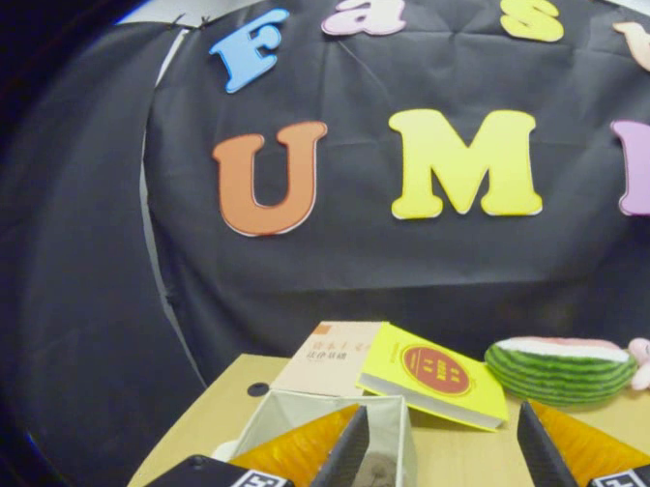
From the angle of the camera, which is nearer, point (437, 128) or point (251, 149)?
point (437, 128)

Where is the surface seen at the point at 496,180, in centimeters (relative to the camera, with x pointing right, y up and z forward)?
(37.7, 18.0, 62.5)

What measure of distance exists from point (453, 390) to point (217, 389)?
0.560 m

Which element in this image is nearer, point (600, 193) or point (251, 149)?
point (600, 193)

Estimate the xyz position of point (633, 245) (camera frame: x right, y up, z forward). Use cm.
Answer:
(73.6, 2.6, 48.6)

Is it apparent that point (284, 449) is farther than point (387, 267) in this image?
No

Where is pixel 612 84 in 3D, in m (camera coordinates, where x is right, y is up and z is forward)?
(0.677, 0.564, 0.458)

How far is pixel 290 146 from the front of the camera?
2.613 feet

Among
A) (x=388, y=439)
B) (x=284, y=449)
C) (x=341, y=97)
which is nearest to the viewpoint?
(x=284, y=449)

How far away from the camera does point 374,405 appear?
0.334 meters

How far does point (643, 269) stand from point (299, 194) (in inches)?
36.74

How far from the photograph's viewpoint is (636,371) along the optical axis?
0.294 m

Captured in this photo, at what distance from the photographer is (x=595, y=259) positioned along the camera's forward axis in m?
0.537

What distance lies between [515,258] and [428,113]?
46.0 cm

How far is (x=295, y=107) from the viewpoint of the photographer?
0.789 m

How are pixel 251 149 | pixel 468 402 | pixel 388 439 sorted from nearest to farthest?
pixel 388 439
pixel 468 402
pixel 251 149

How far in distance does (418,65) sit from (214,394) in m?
1.056

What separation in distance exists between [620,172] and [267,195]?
0.911 m

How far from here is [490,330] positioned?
2.154ft

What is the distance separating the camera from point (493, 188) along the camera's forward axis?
0.629m

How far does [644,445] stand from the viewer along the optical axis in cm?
17.5

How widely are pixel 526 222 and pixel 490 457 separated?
57.9 cm

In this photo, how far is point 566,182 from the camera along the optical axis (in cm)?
55.6
